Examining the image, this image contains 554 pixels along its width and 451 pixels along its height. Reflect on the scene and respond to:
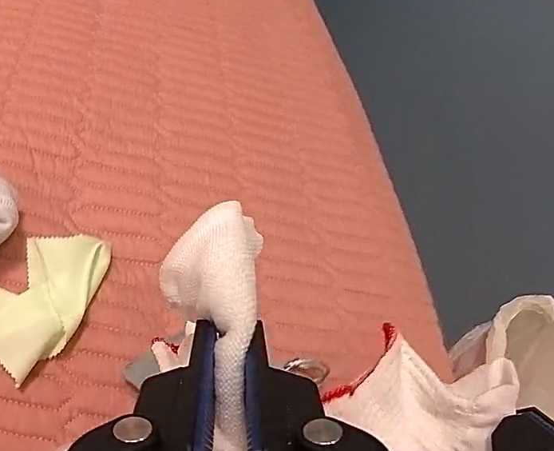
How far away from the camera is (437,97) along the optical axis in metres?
1.066

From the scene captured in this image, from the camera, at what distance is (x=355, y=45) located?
1.381 meters

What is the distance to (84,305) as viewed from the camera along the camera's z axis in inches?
10.19

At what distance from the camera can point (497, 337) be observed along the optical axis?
383mm

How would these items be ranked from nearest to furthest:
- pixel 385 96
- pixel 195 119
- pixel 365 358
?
pixel 365 358, pixel 195 119, pixel 385 96

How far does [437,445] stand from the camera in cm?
13.9

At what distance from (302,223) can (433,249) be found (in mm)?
751

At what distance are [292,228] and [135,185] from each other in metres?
0.121

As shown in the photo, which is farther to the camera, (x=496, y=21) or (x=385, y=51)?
(x=385, y=51)

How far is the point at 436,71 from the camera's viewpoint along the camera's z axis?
107.3 centimetres

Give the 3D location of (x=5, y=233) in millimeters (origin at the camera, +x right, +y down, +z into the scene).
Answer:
(-153, 6, 248)

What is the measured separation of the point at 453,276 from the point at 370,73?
0.620 meters

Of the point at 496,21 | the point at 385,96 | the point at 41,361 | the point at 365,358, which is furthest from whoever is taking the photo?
the point at 385,96

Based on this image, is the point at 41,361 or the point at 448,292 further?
the point at 448,292

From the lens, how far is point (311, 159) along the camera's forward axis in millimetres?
431

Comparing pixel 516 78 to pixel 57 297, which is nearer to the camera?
pixel 57 297

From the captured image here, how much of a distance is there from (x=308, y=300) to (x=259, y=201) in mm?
85

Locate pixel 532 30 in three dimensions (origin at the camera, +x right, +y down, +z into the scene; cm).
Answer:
(51.4, -37.4, 82.1)

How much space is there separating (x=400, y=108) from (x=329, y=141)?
801 millimetres

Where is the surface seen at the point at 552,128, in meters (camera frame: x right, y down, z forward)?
(0.511, -0.171, 0.786)

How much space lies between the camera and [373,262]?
39.3cm

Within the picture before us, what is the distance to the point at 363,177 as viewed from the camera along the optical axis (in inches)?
17.84

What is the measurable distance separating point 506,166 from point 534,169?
7.0cm
